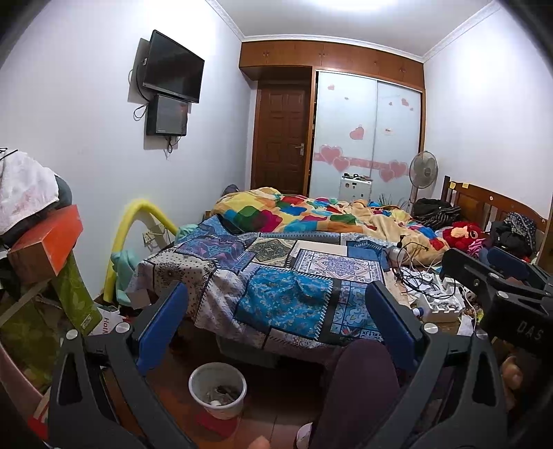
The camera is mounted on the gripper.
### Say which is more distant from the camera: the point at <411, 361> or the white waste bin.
white waste bin

